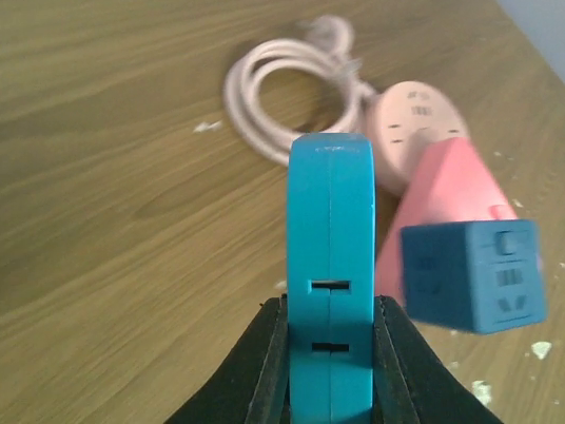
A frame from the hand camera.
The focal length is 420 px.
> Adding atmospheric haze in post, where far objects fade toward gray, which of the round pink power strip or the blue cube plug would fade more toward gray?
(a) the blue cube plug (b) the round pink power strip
(b) the round pink power strip
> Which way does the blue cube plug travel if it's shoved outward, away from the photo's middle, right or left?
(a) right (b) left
(a) right
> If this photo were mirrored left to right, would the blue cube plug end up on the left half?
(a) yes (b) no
(a) yes
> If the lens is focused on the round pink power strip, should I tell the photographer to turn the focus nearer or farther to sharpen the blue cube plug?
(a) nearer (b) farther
(a) nearer
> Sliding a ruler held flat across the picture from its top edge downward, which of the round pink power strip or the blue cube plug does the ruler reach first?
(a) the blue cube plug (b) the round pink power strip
(b) the round pink power strip
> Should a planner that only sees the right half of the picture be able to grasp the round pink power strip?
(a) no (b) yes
(b) yes
